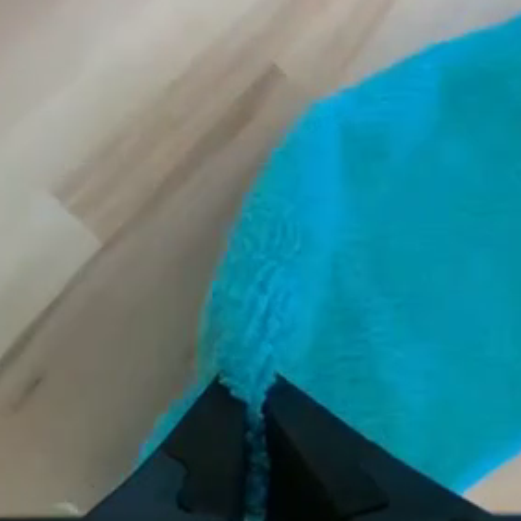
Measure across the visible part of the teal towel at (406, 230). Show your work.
True size: about 15.7 cm
Edges: (357, 86), (490, 470)
Size in the image = sqrt((490 - 357)^2 + (470 - 86)^2) = 406 px
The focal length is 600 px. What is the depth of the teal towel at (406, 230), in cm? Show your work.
Depth = focal length * true size / size in the image = 600 * 15.7 / 406 = 23.2 cm
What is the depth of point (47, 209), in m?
0.185
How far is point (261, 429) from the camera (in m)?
0.088
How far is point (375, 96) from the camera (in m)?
0.216
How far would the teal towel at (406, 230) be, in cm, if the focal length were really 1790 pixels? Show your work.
Depth = focal length * true size / size in the image = 1790 * 15.7 / 406 = 69.2 cm
